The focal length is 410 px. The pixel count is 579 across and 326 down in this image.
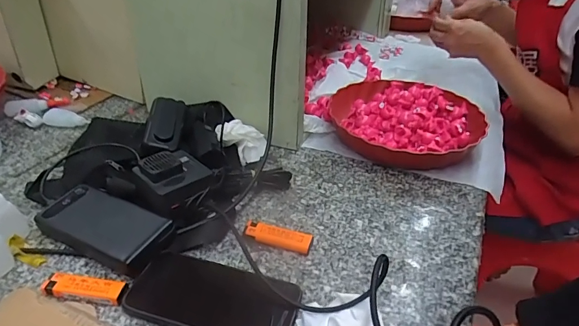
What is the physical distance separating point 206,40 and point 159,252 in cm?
34.2

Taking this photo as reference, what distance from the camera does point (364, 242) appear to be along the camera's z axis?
0.48 metres

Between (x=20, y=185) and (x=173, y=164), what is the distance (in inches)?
9.38

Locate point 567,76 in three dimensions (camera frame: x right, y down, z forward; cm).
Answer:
(50.0, -15.6, 73.5)

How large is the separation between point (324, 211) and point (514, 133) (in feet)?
1.50

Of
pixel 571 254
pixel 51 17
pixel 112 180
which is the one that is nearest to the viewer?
pixel 112 180

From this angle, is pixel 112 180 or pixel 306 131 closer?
pixel 112 180

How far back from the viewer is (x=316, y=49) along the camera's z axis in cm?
100.9

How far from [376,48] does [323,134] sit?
0.50m

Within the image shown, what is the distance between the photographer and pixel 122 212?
472mm

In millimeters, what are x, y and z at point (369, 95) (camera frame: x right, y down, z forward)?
(152, -128, 778)

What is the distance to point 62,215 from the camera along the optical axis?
47.0 centimetres

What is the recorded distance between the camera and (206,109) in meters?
0.66

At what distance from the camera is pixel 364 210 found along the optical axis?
532 mm

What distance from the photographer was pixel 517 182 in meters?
0.77

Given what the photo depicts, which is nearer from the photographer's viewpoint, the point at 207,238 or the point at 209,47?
the point at 207,238

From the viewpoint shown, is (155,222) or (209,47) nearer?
(155,222)

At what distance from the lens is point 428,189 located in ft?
1.87

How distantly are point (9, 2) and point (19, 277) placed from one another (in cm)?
51.6

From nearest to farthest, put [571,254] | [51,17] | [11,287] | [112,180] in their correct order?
[11,287] < [112,180] < [51,17] < [571,254]

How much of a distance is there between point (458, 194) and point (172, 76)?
1.606 feet

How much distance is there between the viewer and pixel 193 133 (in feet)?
1.99

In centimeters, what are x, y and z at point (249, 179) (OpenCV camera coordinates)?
(-5.3, 2.1, 54.1)
